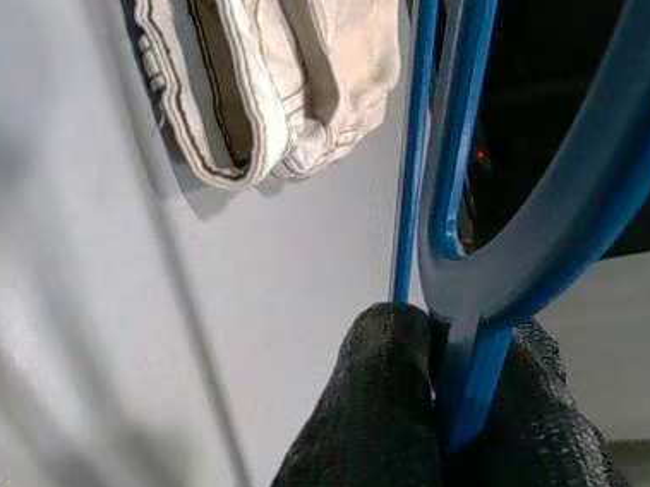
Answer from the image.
Operator: Find the distance between the spot at 321,165 and the camera. Use cm.
Robot: 32.1 cm.
Operator: Check whether the spot at 225,165 lies at a greater depth than the spot at 100,405.
Robot: Yes.
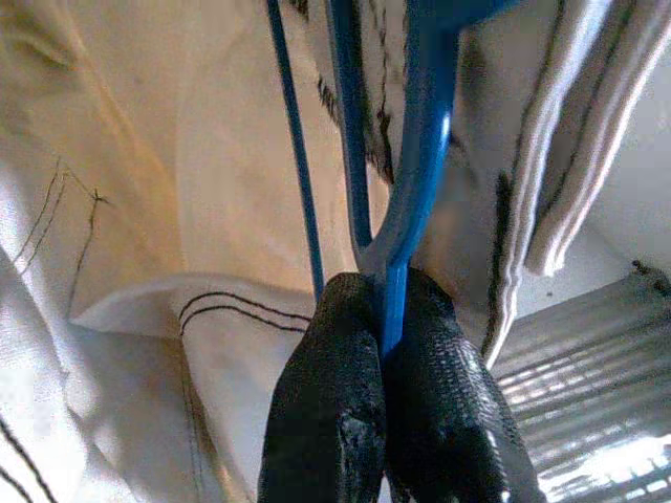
Operator: Find the distance between the spot at 454,277 and the camera. Use cm.
Robot: 8.5 cm.
Operator: Check whether the spot at 447,278 lies at a greater depth than the spot at 428,368.
Robot: Yes.
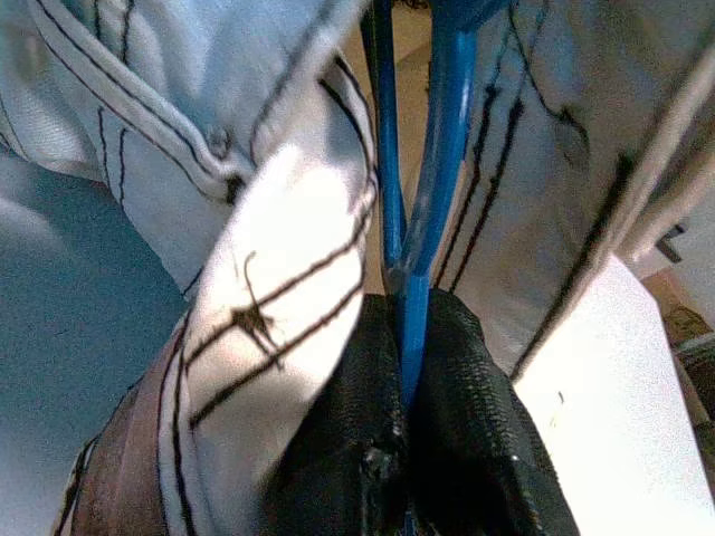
Operator: Find the distance between the spot at 450,257 and the camera. Use cm.
Robot: 12.1 cm.
Operator: Check whether the spot at 598,433 lies at a greater depth than the spot at 546,32.
Robot: Yes.
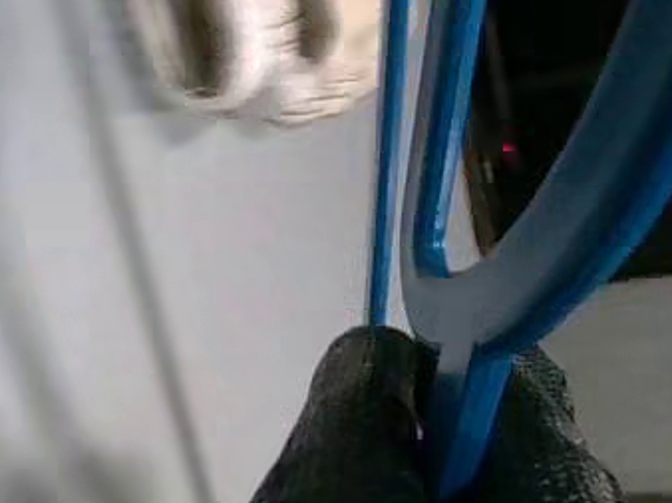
Operator: Find the distance between the spot at 132,309 and the camera. Use cm.
Robot: 19.3 cm.
Operator: Check whether the spot at 98,255 lies at a greater depth than the spot at 235,167.
Robot: No.
